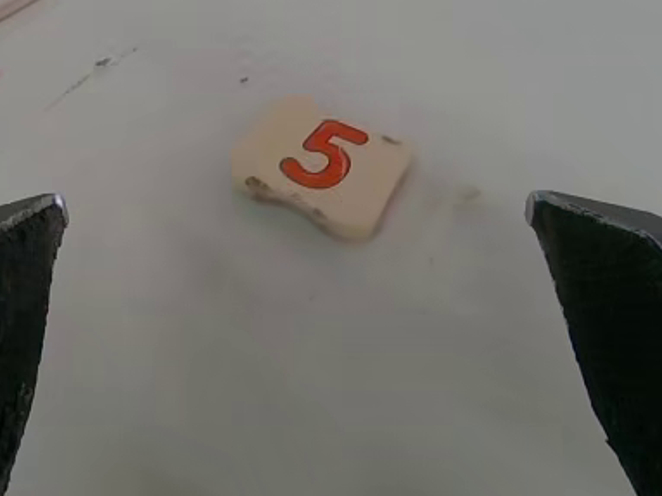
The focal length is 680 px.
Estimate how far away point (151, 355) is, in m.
0.124
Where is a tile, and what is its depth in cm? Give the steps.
Location: (313, 163)
Endpoints: (249, 132), (387, 198)
Size in pixels = √((387 - 249)² + (198 - 132)²) = 153 px
Physical size ≈ 3.5 cm
Distance = focal length × physical size / size in pixels = 680 × 3.5 / 153 = 15.6 cm
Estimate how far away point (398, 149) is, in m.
0.151
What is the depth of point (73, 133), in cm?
16.2
